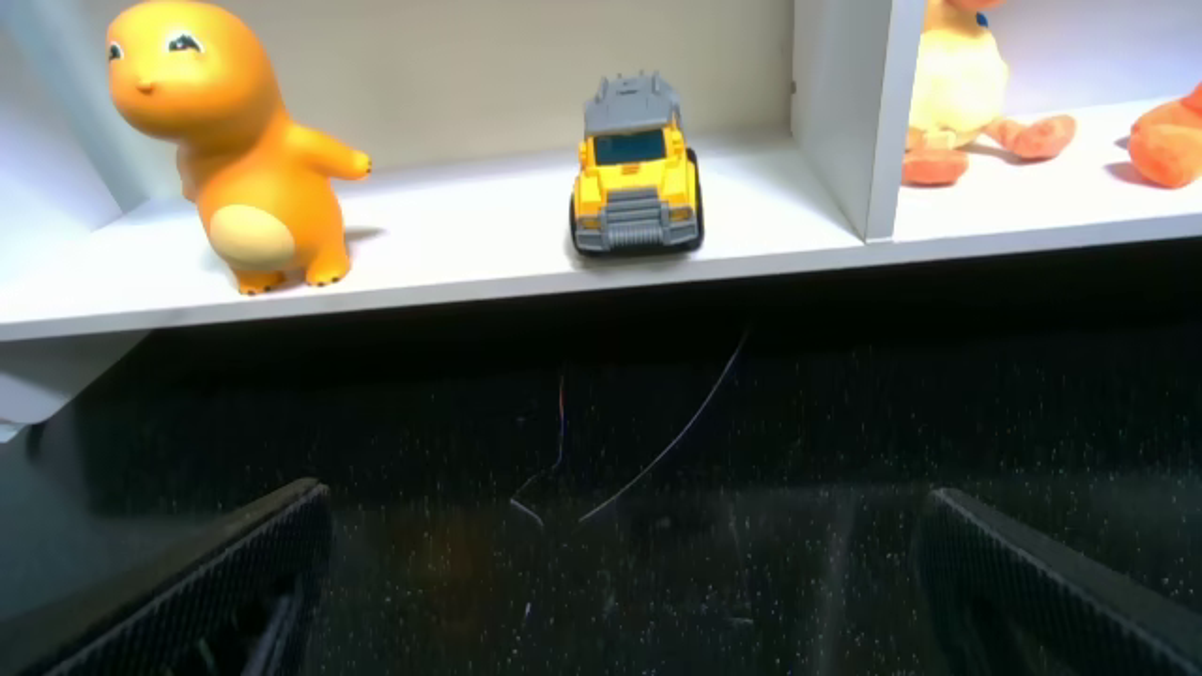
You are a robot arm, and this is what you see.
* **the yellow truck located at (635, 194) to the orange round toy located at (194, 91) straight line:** 194 mm
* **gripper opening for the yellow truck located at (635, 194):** 55 mm
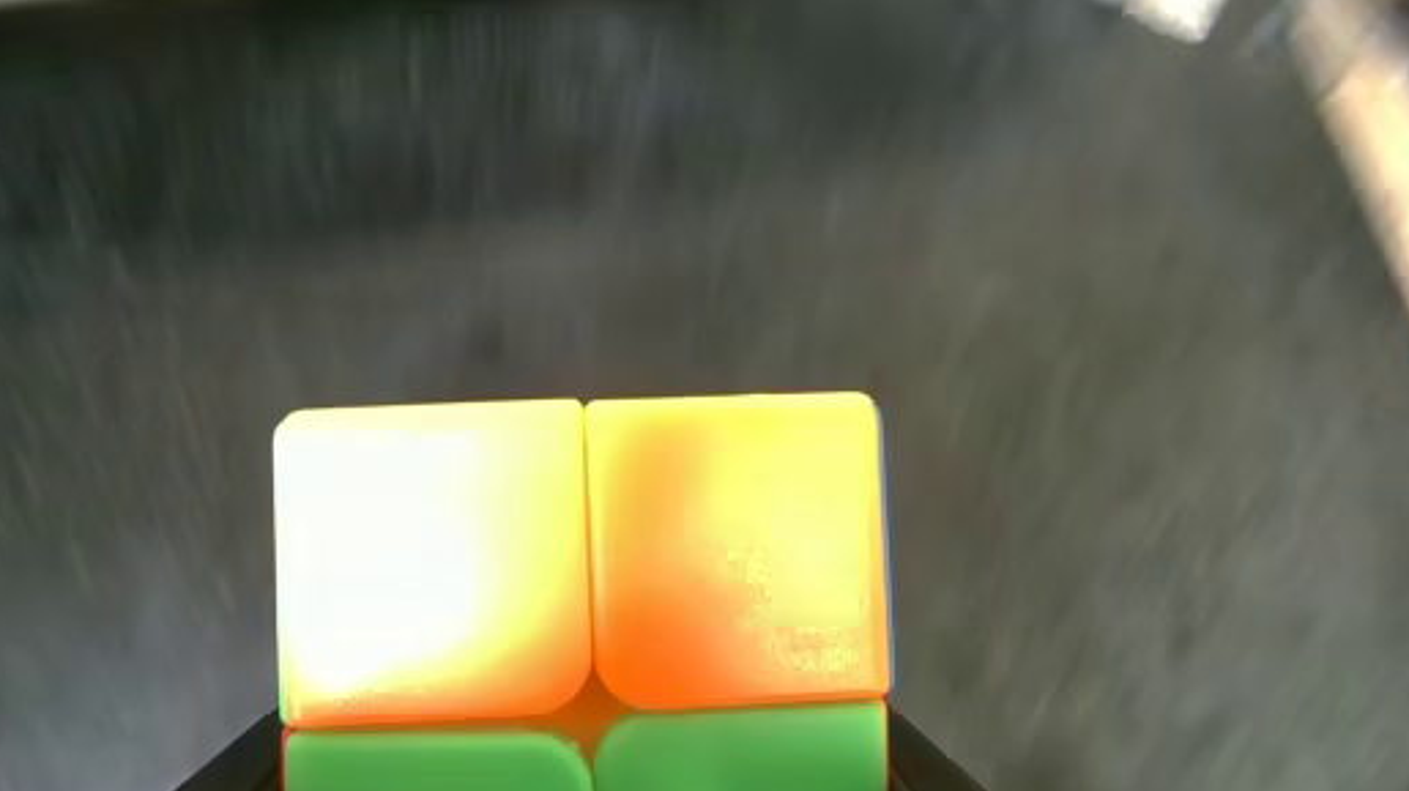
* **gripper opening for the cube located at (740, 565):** 28 mm
